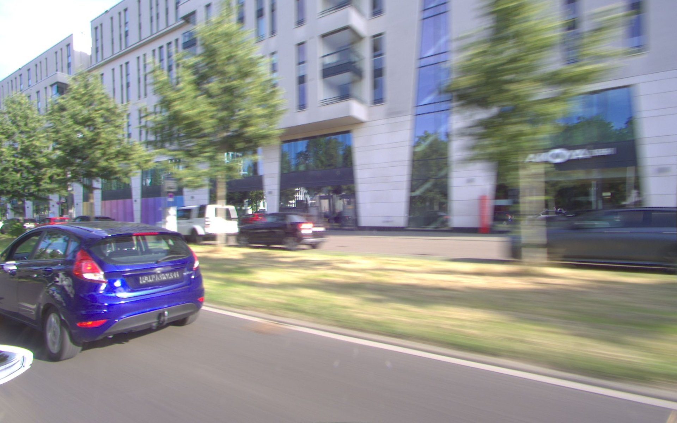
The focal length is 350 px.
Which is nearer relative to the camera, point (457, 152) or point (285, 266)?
point (285, 266)

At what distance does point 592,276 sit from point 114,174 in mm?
19460

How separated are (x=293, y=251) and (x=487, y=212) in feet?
40.1

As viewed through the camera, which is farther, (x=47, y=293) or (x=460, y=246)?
(x=460, y=246)

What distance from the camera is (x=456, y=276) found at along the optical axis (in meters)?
7.58

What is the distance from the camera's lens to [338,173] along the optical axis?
2533 centimetres

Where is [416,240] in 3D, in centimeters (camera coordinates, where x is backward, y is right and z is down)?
(-1752, 393, 109)

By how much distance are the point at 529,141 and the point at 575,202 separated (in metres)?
13.8

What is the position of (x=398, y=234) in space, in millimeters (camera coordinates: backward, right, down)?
(-20319, 3509, 960)

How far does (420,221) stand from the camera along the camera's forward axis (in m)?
25.4

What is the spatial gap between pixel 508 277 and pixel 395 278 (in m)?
2.32

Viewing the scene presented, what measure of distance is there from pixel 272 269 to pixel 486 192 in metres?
15.1

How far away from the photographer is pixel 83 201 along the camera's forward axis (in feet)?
156

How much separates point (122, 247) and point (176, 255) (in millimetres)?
587

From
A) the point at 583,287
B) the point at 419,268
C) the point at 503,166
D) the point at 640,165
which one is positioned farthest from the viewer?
the point at 640,165

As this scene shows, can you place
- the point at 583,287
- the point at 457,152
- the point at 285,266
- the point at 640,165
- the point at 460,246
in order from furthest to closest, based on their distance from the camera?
the point at 457,152 → the point at 640,165 → the point at 460,246 → the point at 285,266 → the point at 583,287

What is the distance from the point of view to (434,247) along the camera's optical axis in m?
14.6

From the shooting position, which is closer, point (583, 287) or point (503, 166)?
point (583, 287)

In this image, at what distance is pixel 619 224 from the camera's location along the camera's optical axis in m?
9.14

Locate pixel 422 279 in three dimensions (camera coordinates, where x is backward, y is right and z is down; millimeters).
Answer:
(-7254, 1743, 1245)

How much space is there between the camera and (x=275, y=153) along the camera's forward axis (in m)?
28.4

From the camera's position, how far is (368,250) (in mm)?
13999

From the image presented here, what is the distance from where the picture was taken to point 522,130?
6924 mm
